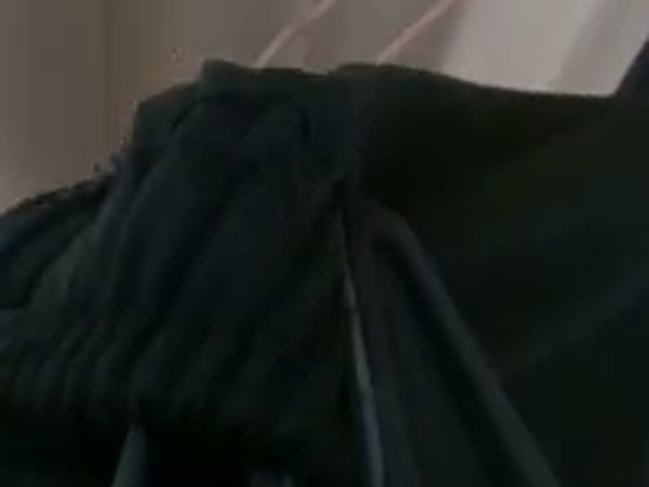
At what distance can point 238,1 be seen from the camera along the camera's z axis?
80.7cm

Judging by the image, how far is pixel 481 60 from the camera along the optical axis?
83.4 cm

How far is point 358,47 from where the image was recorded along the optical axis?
32.93 inches

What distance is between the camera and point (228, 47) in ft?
2.782

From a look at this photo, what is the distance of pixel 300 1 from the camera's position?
803 millimetres

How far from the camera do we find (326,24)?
0.820m
